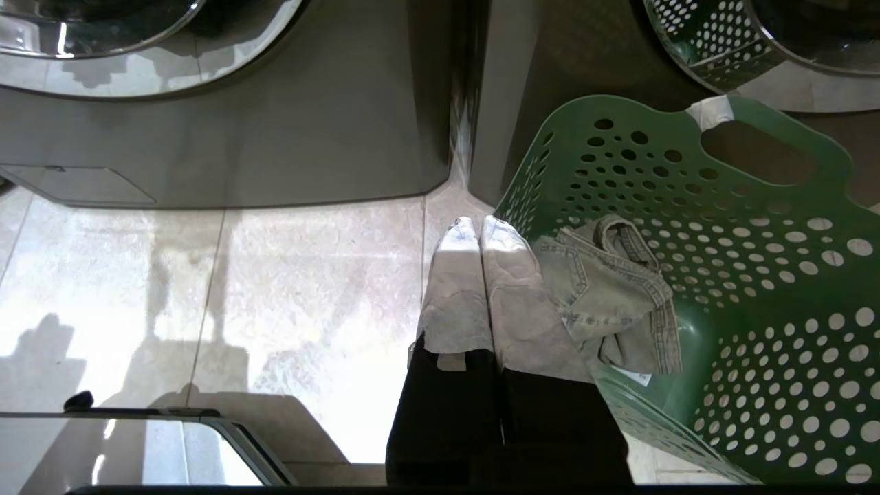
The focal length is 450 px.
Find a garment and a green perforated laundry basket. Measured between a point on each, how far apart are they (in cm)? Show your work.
Garment: pixel (609, 289), depth ≈ 58.2 cm
Green perforated laundry basket: pixel (765, 413), depth ≈ 49.6 cm
Offset across the image ≈ 19.3 cm
Depth offset = 58.2 - 49.6 = 8.6 cm
Straight-line distance = √(offset across the image² + depth offset²) = √(19.3² + 8.6²) = 21.1 cm
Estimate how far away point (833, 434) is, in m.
0.402
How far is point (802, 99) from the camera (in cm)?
44.6
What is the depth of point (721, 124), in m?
0.445
